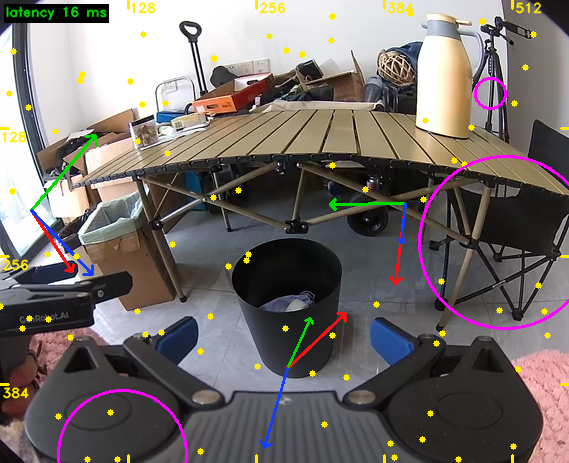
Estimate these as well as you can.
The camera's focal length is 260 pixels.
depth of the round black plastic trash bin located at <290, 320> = 45.6 centimeters
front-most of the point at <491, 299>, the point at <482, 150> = The point at <482, 150>
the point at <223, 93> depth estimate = 107.8 centimeters
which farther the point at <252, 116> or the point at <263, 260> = The point at <252, 116>
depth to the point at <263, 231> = 114.9 centimeters
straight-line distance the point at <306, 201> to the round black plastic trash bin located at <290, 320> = 97.0 centimeters
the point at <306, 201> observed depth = 133.5 centimeters
